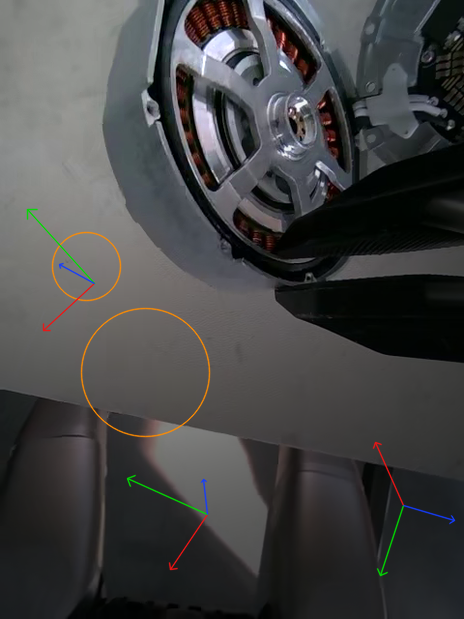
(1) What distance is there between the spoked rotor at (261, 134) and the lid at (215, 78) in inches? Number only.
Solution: 0.7
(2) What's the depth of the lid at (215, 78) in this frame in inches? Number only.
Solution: 3.6
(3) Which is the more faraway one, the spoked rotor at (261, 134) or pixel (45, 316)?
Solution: pixel (45, 316)
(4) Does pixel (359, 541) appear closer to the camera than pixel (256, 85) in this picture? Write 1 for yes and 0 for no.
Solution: 0
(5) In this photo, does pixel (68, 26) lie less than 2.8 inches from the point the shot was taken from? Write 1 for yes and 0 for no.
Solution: 0
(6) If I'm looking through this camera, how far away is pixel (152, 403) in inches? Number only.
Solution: 6.0
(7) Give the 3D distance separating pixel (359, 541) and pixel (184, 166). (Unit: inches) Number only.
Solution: 14.8
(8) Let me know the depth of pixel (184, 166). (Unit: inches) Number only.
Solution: 3.3
